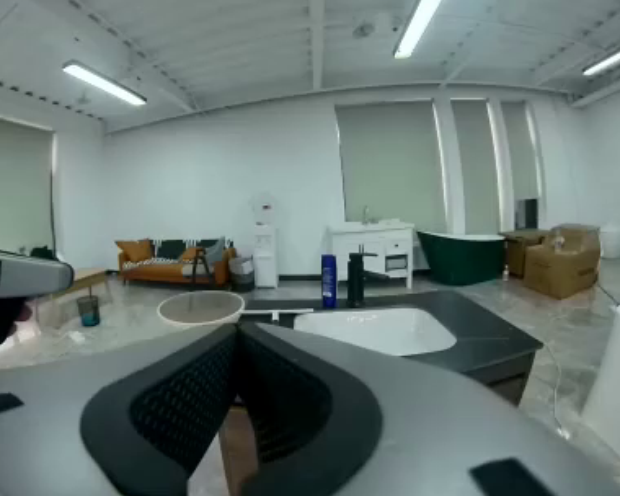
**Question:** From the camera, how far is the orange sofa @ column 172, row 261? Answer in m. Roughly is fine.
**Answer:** 3.07

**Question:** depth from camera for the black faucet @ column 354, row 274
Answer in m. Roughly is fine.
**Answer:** 0.88

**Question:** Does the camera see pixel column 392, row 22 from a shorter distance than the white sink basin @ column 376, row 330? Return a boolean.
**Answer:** false

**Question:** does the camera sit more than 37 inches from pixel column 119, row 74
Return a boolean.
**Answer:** true

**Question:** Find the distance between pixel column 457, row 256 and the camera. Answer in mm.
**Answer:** 2906

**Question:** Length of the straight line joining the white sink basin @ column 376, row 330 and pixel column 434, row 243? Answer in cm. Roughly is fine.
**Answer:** 259

